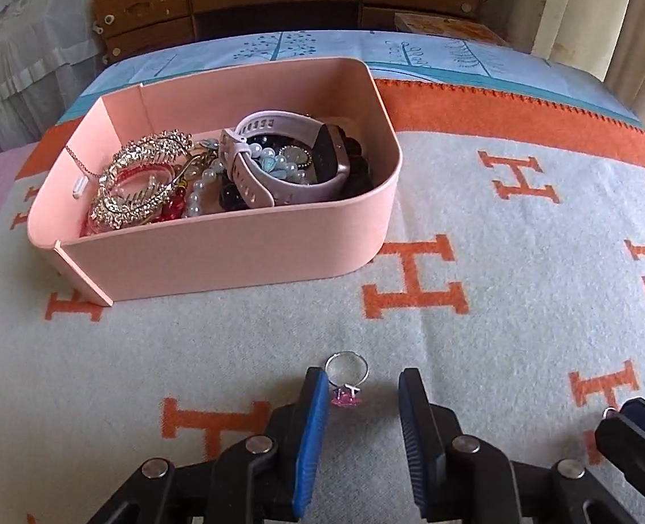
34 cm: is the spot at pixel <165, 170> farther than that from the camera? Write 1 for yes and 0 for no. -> 0
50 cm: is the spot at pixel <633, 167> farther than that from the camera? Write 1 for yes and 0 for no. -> 0
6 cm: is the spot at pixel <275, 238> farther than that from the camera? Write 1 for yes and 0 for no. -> 1
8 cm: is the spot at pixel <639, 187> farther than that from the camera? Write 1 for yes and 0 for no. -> 1
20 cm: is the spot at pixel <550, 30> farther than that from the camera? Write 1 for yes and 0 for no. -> 1
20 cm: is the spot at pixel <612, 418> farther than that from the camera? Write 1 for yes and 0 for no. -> 0
